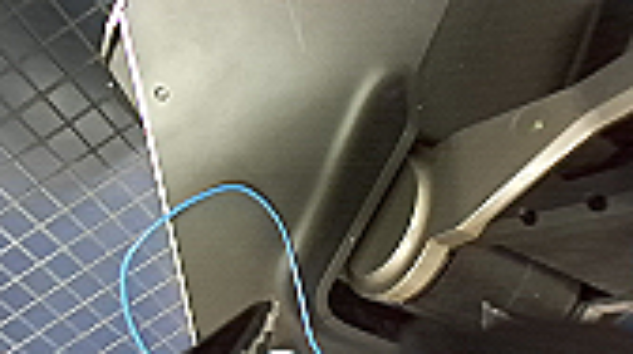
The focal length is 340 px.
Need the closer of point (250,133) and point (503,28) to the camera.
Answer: point (250,133)
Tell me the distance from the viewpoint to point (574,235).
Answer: 178 mm
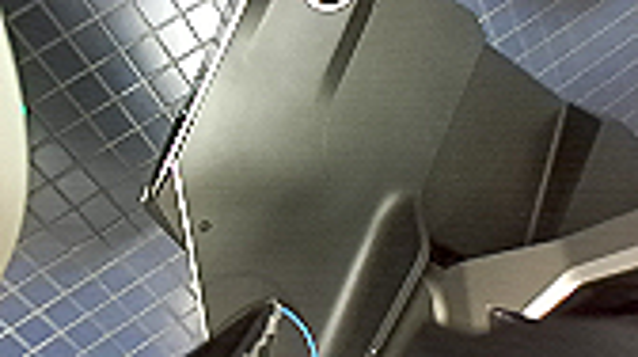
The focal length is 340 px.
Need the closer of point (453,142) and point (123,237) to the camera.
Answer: point (453,142)
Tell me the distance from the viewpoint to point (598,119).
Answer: 409 mm
